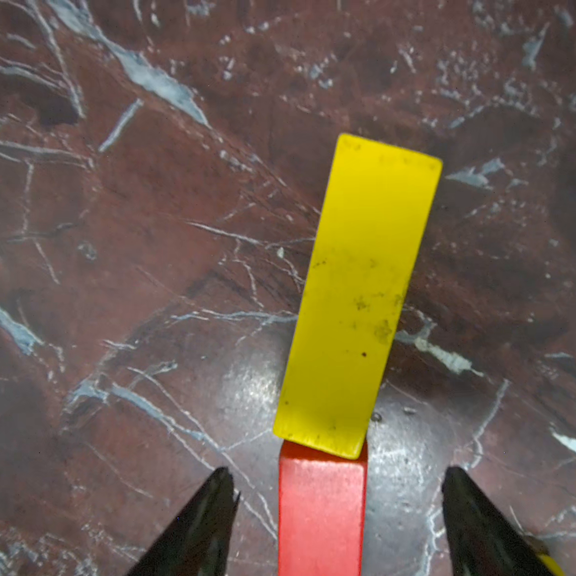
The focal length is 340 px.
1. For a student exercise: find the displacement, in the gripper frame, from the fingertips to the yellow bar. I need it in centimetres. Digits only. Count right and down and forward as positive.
(1, -4, 3)
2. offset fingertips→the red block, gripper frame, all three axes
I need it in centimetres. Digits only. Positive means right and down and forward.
(-1, 3, 1)
